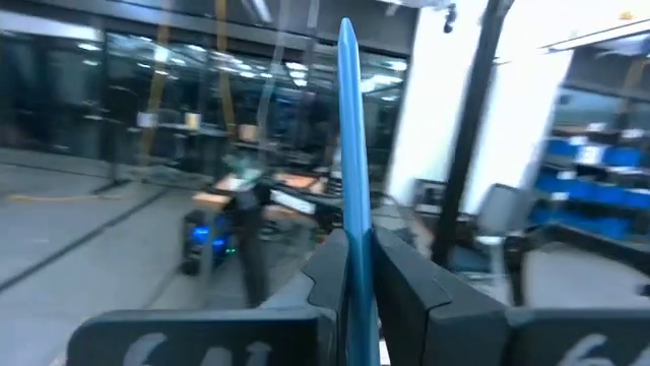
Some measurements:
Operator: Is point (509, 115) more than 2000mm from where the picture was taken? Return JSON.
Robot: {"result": true}
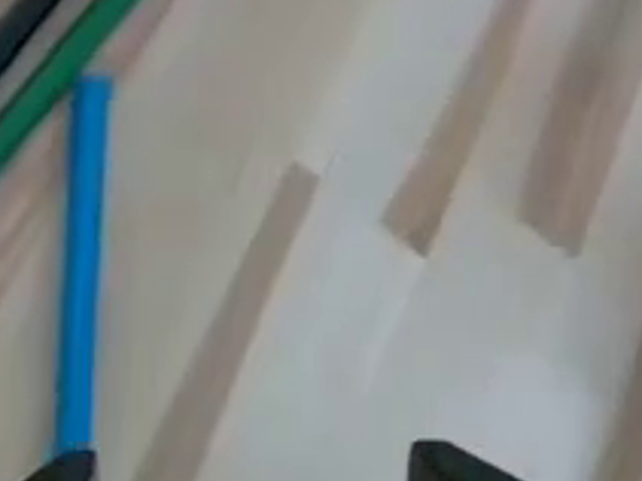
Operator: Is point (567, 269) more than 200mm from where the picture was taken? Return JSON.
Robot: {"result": true}
